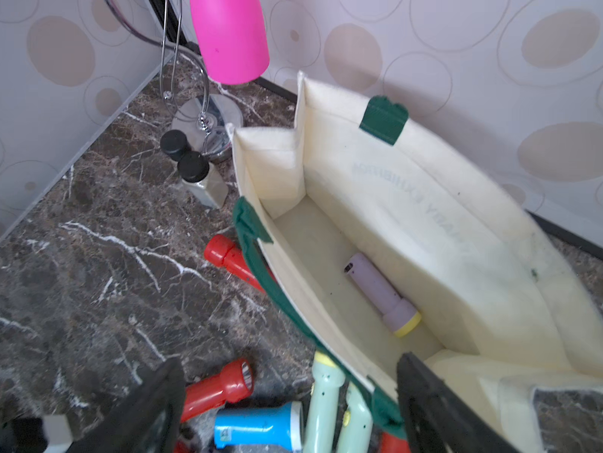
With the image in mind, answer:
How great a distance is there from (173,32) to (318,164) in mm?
517

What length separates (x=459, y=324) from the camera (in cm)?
31.8

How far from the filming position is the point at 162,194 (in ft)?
1.500

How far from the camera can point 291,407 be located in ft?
1.085

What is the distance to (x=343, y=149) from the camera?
30.5 cm

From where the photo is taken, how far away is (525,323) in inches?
8.94

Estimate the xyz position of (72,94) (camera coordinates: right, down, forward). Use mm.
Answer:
(-451, -241, 475)

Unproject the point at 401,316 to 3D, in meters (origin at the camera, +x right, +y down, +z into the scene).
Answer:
(0.138, 0.115, 0.357)

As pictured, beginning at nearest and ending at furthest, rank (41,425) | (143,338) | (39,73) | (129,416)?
(129,416)
(41,425)
(143,338)
(39,73)

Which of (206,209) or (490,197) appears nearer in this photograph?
(490,197)

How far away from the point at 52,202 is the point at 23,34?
256 millimetres

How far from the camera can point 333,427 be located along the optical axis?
0.328m

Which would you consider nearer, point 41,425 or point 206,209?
point 41,425

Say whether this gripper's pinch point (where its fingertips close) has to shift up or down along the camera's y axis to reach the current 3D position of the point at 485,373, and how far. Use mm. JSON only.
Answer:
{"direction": "down", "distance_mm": 67}

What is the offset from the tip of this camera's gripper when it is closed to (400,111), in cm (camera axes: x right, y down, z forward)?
(9.2, -14.6, 13.6)

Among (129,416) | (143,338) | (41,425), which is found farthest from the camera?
(143,338)

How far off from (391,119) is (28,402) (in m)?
0.606

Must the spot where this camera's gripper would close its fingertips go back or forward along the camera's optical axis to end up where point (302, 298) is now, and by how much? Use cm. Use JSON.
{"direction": "forward", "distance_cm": 10.3}

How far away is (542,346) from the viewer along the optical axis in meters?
0.213

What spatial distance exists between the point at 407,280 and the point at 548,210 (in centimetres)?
30.2

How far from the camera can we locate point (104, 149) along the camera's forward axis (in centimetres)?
48.8

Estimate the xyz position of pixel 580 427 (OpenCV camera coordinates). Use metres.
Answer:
(0.369, 0.247, 0.354)

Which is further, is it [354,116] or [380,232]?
[380,232]

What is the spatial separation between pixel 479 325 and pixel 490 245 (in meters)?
0.102

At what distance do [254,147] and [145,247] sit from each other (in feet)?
1.025

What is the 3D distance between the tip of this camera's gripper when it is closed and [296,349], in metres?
0.311

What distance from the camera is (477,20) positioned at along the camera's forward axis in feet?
0.994
